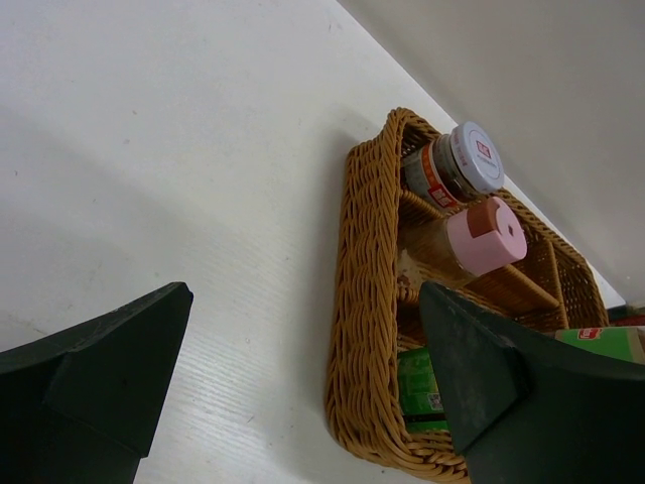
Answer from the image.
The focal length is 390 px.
> Tell me the distance from the camera to the lavender-lidded jar at 467,161. Roughly is fine. Say it as you would aloud.
thirty centimetres
> How far away does the spot at pixel 37,156 sit from the point where this was shot? Roughly is fine. Say it as you would aloud.
twenty-one centimetres
> What is the depth value of the shaker at 481,233? Roughly is fine. Say it as you would aloud.
twenty-five centimetres
> How far apart are the spot at pixel 323,356 and the green bottle at 418,387 in real space, point to point? Roughly is fine. Say it as you would aloud.
seven centimetres
> closest to cam between the spot at pixel 323,356 and the spot at pixel 583,232?
the spot at pixel 323,356
> Not the pixel distance, the real one: how far is the spot at pixel 626,141 from the spot at pixel 37,156? Roughly is fine. Say it as you would aloud.
seventy-two centimetres
